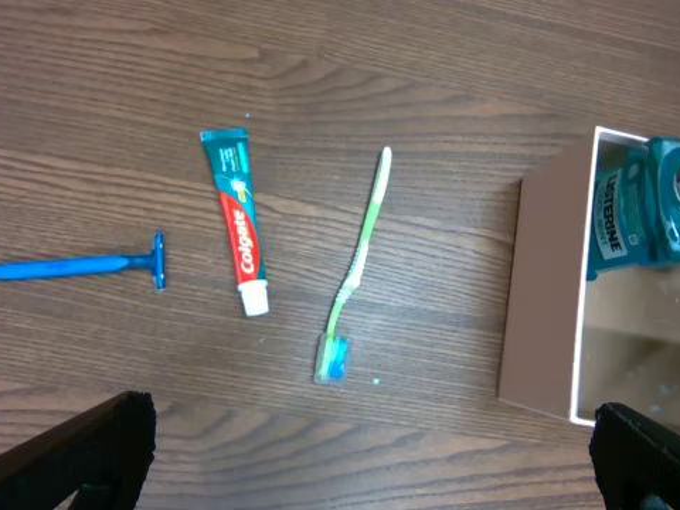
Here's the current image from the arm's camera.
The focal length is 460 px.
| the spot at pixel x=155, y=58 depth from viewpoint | 37.4 cm |
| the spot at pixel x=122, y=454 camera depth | 8.7 cm |
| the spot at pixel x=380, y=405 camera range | 34.1 cm |
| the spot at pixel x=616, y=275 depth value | 37.6 cm |
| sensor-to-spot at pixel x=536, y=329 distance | 30.8 cm |
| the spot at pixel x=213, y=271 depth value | 34.8 cm |
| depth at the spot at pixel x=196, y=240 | 35.1 cm |
